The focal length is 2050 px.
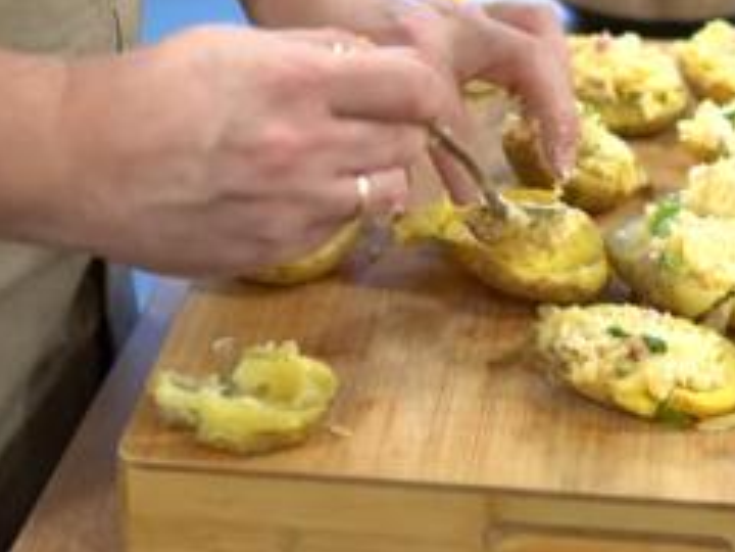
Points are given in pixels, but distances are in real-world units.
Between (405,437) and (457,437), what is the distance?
27 mm

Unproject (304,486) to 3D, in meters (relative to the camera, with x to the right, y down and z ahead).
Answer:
(-0.03, 0.11, 1.03)

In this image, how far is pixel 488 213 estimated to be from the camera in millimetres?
1214

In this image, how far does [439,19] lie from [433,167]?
102 millimetres

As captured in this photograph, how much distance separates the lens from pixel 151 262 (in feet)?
3.17

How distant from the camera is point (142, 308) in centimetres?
139

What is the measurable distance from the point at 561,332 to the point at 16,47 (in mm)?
335

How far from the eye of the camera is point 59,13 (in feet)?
3.75

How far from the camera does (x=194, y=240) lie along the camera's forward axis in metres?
0.96

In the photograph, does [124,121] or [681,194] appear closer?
[124,121]

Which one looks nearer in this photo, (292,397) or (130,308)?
(292,397)

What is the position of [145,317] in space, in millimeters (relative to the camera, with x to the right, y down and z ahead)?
(-144, 27, 1340)

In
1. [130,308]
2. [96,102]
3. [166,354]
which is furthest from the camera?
[130,308]

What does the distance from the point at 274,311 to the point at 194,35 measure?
0.28 metres

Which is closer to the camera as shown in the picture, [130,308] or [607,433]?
[607,433]

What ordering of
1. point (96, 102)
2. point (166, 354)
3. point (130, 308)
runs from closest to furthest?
point (96, 102), point (166, 354), point (130, 308)

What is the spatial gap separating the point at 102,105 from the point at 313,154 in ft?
0.35

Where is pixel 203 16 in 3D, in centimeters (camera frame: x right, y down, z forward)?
(-30, -48, 381)

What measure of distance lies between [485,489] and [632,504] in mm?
73

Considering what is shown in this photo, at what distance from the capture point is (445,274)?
124cm

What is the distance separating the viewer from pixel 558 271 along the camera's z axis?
1.19m

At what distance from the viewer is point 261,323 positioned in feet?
3.90

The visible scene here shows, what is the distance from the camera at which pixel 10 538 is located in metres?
1.27
